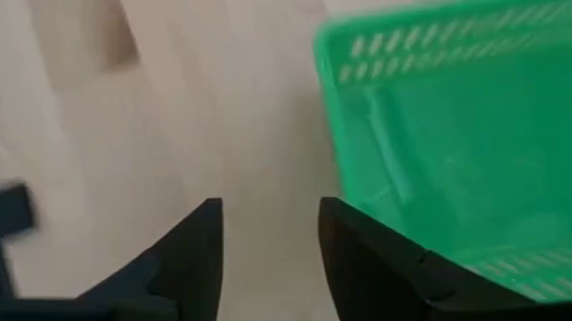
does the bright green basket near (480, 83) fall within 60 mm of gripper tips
No

